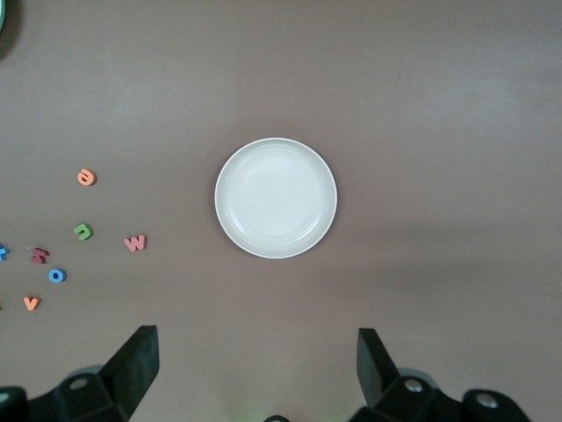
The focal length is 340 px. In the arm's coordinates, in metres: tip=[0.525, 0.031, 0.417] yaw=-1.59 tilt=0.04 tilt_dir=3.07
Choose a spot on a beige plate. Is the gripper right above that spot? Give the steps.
Beige plate: pixel (277, 198)
Spot straight below the gripper: (274, 208)
Offset right in the image: about 0.004 m
Offset up in the image: about 0.017 m
Image right, in the arm's axes = (cos(yaw), sin(yaw)) = (cos(-1.59), sin(-1.59)) = (-0.019, -1.000)
Image up, in the arm's axes = (-sin(yaw), cos(yaw)) = (1.000, -0.019)
Move = offset right * image right + offset up * image up = 0.004 * (-0.019, -1.000) + 0.017 * (1.000, -0.019) = (0.017, -0.004) m
Target = tip + move = (0.525, 0.031) + (0.017, -0.004) = (0.542, 0.027) m
Distance to move = sqrt(0.017^2 + (-0.004)^2) = 0.017 m
Lined up (within 0.02 m)? 0.017 < 0.02, so yes
